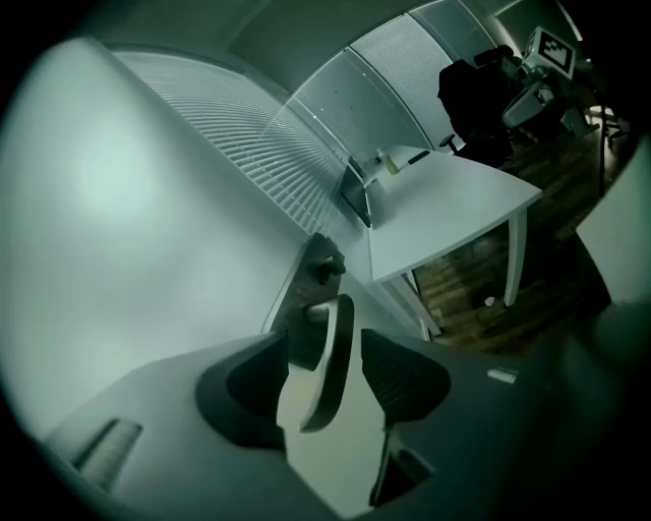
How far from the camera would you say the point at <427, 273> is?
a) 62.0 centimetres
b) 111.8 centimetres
b

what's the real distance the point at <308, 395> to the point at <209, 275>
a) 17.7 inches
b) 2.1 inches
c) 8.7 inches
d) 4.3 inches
c

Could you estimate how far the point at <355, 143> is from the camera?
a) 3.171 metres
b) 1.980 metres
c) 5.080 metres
b

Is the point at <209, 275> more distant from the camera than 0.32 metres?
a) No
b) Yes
a

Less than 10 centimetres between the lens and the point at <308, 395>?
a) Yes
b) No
b

